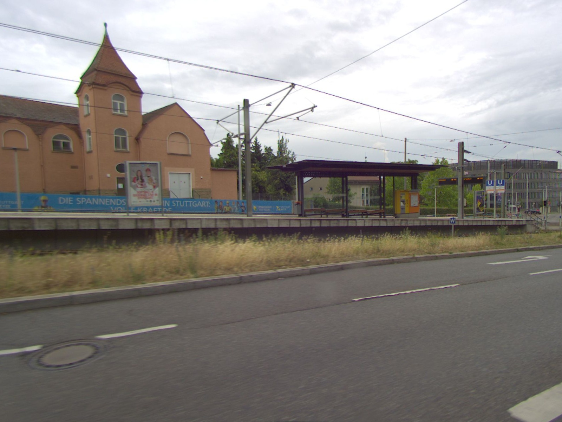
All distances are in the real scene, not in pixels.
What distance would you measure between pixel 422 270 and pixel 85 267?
25.1 feet

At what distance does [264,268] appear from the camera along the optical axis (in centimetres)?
814

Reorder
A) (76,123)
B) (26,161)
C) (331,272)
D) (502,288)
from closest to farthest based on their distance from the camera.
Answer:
(502,288) < (331,272) < (26,161) < (76,123)

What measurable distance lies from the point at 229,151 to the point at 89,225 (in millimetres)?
53894

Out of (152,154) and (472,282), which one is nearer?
(472,282)

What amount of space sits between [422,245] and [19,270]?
38.7 ft

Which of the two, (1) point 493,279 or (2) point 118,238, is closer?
(1) point 493,279

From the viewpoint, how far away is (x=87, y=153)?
127 feet

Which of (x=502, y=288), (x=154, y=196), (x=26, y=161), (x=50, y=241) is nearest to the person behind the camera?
(x=502, y=288)

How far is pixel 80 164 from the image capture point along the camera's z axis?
131 feet

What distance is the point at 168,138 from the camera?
139 ft

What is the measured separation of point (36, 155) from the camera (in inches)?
1454

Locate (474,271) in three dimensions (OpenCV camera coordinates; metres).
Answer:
(4.95, 1.49, 8.62)

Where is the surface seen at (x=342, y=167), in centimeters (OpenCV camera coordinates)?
(354, -241, 1977)

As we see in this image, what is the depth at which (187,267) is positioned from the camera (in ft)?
24.9

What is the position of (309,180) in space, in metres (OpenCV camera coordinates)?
(5.73, -5.82, 68.75)

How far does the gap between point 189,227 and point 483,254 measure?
37.2ft

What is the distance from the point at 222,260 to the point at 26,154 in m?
37.8

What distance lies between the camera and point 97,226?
1224 centimetres

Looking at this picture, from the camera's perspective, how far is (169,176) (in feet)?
139

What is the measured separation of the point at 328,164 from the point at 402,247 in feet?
25.7

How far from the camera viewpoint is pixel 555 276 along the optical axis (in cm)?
792

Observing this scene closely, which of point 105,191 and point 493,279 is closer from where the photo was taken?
point 493,279
